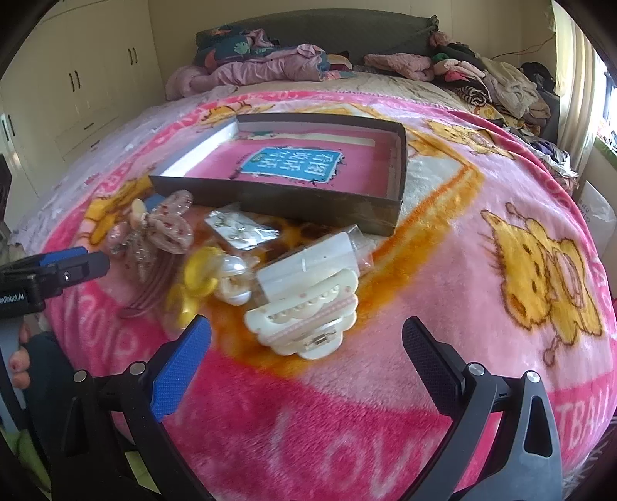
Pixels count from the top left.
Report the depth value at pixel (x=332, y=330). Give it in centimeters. approx. 13.7 cm
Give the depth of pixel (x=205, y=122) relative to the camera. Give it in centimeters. approx. 51.4 cm
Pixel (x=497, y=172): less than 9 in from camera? no
